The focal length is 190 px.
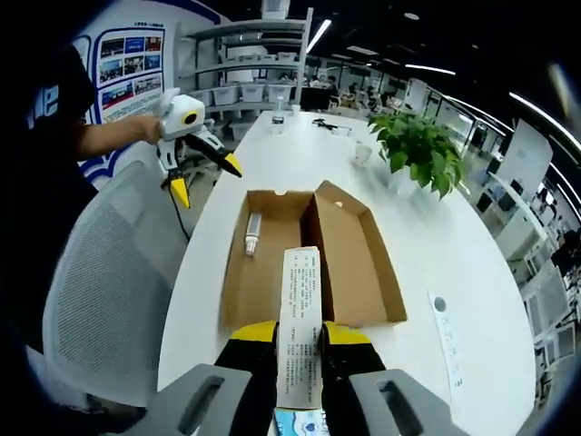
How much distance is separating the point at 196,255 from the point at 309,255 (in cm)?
33.7

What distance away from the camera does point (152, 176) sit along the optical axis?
1.027 ft

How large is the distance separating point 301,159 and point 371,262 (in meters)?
0.51

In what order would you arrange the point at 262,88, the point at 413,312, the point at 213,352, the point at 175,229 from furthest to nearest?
1. the point at 262,88
2. the point at 175,229
3. the point at 413,312
4. the point at 213,352

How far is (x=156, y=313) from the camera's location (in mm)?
274

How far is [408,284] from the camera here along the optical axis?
383mm

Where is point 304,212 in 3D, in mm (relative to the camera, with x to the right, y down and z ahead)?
(13, -51, 462)

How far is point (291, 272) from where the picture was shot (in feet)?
0.43

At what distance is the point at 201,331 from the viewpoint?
27.5cm

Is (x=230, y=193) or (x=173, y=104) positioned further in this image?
(x=230, y=193)

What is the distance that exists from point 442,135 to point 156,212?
32.01 inches

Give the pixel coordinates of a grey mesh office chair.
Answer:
(110, 282)

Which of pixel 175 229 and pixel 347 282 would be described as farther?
pixel 175 229

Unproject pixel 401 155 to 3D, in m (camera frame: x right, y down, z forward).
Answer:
(0.300, -0.228, 0.473)

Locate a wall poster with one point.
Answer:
[132, 59]

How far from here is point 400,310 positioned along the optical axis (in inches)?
11.87

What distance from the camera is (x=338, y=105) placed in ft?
14.88

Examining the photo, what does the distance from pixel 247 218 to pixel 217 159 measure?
0.483 feet

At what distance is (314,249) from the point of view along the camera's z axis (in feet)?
0.47
